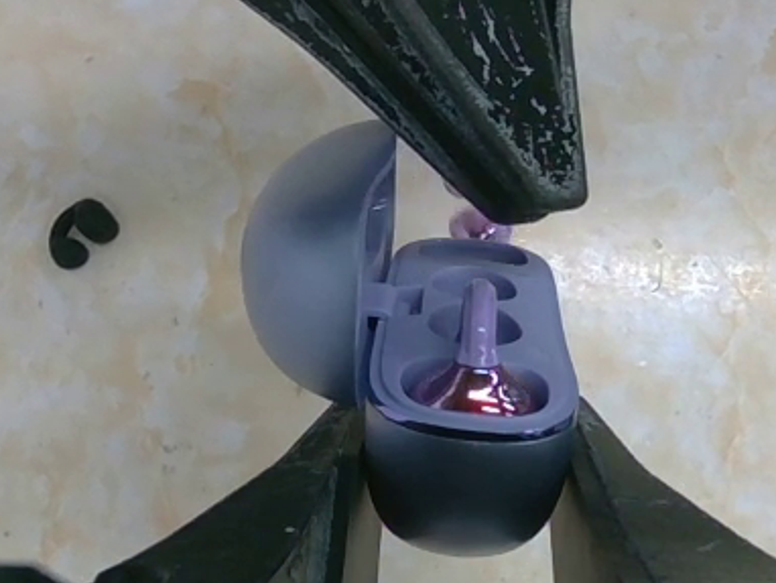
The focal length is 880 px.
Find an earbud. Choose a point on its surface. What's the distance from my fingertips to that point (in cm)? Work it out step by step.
Where the fingertips would meet: pixel (463, 419), depth ≈ 14.9 cm
Earbud: pixel (86, 218), depth ≈ 32.0 cm
Forward = object depth − fingertip depth = 32.0 − 14.9 = 17.1 cm
Right of the fingertips ≈ -13.8 cm
Down from the fingertips ≈ -5.1 cm
Distance = √(forward² + right² + down²) = √(17.1² + (-13.8)² + (-5.1)²) = 22.6 cm
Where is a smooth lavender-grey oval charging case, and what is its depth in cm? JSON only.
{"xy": [350, 299], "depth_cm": 10.3}
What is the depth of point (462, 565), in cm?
30.4
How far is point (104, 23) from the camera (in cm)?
35.4
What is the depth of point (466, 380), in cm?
10.6
